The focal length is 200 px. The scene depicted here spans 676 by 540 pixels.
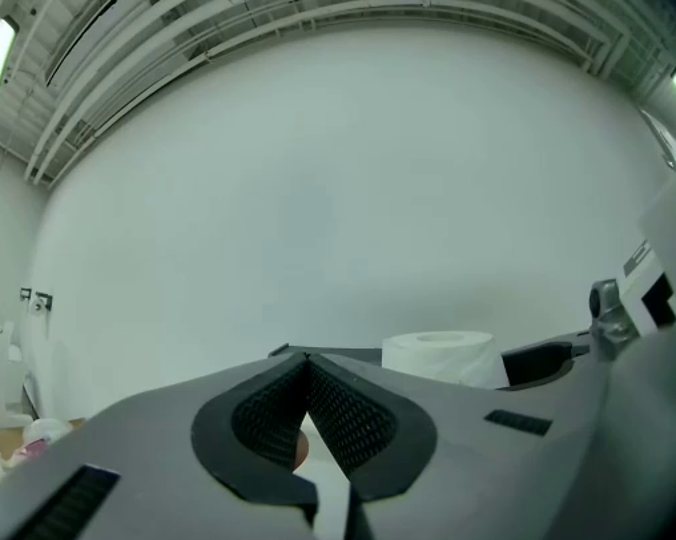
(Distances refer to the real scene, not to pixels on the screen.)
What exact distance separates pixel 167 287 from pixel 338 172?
0.546 m

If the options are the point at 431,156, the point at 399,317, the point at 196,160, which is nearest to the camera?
the point at 399,317

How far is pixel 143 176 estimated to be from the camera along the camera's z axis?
572 mm

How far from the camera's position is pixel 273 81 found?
60.8 centimetres

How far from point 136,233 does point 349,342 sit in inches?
30.83

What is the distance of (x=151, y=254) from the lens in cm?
46.0

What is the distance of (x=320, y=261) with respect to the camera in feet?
1.316

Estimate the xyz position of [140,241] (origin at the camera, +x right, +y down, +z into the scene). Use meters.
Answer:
(-0.661, -0.089, 0.480)

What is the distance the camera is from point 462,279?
1.214 feet

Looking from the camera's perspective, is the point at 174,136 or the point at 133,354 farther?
the point at 174,136

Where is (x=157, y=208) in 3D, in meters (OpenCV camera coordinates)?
(-0.612, -0.210, 0.504)

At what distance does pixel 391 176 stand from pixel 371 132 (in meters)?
0.160

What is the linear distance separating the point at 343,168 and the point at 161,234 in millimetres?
577

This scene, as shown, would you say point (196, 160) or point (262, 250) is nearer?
point (262, 250)

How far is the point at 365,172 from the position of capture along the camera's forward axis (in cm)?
44.1

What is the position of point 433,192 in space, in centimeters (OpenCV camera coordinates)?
(21.4, -16.8, 41.5)

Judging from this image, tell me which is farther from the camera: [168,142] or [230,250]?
[168,142]

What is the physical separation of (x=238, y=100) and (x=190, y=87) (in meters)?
0.676

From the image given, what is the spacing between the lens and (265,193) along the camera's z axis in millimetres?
456

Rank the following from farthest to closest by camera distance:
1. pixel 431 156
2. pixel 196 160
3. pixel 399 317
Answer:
pixel 196 160 → pixel 431 156 → pixel 399 317

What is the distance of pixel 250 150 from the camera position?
50.4 centimetres

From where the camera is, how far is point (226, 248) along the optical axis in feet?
1.418

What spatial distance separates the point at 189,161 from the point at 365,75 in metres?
0.722
